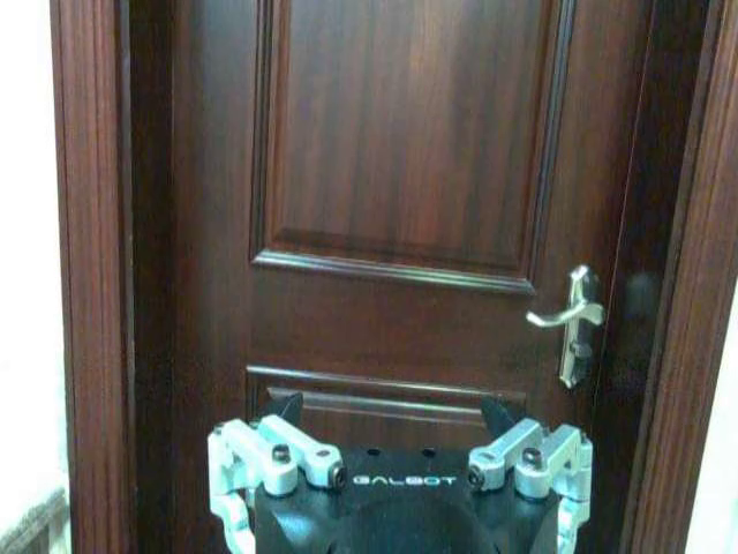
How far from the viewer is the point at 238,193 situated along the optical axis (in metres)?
0.553

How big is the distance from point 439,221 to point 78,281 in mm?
476

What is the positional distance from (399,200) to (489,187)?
13.4cm

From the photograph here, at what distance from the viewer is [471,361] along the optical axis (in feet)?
1.914

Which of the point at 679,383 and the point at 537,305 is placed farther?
the point at 537,305

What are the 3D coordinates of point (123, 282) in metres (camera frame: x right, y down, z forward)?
(-0.311, 0.002, 0.471)

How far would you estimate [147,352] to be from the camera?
512 millimetres

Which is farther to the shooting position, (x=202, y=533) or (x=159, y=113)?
(x=202, y=533)

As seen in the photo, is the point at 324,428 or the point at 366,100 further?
the point at 324,428

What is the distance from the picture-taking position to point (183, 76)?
53.0cm

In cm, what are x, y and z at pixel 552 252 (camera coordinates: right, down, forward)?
(27.3, -3.2, 56.6)

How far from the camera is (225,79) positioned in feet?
1.754

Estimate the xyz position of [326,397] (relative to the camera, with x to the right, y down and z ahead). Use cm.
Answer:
(-7.1, 13.8, 58.9)

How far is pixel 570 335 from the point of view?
0.570m

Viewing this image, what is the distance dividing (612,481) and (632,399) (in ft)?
0.317

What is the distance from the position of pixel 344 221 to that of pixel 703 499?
578 millimetres

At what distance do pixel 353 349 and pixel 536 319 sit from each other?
0.269 metres

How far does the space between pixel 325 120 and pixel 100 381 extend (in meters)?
0.392

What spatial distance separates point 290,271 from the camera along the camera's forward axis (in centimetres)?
56.7

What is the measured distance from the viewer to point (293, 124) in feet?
1.786

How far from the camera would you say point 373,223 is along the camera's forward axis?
0.561m
